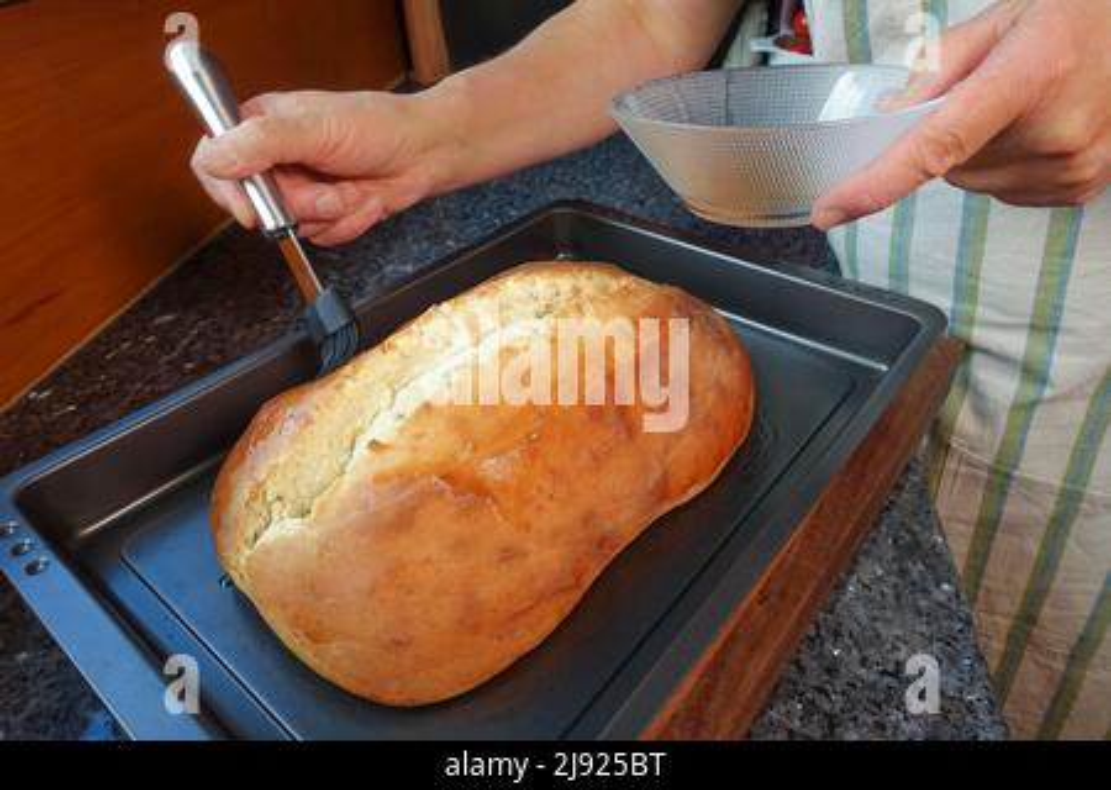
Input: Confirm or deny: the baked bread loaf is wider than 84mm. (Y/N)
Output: Y
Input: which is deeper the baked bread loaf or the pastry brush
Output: pastry brush
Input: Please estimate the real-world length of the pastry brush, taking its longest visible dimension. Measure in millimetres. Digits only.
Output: 206
